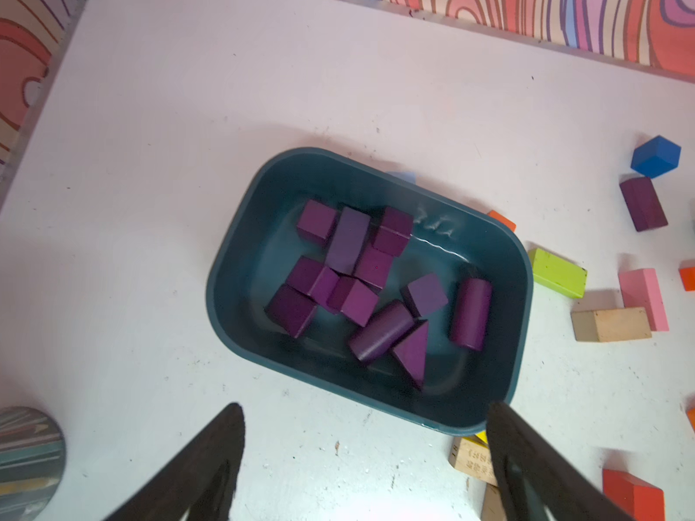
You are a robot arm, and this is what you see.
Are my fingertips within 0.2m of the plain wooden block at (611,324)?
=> no
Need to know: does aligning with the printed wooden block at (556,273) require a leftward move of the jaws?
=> no
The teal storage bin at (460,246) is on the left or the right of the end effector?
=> The answer is right.
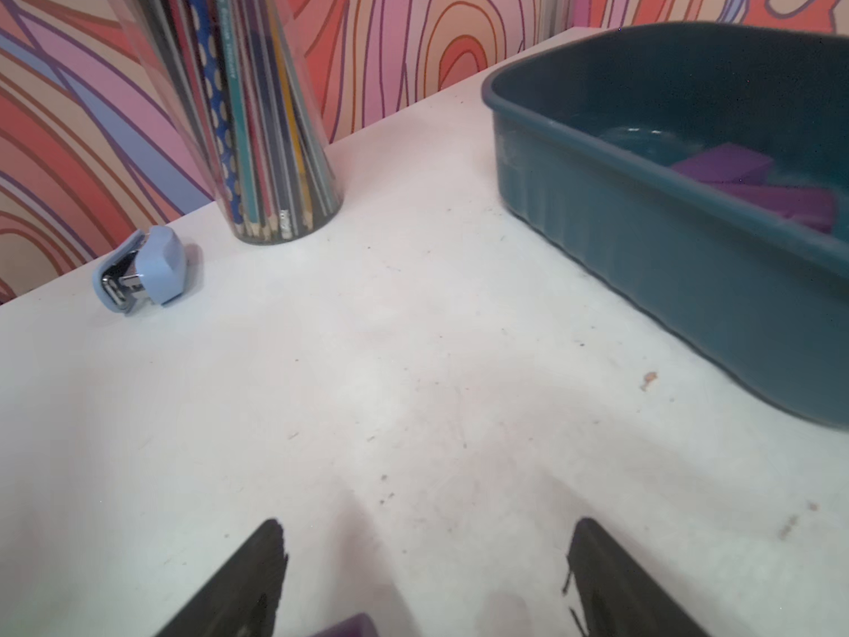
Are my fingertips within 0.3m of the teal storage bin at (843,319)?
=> yes
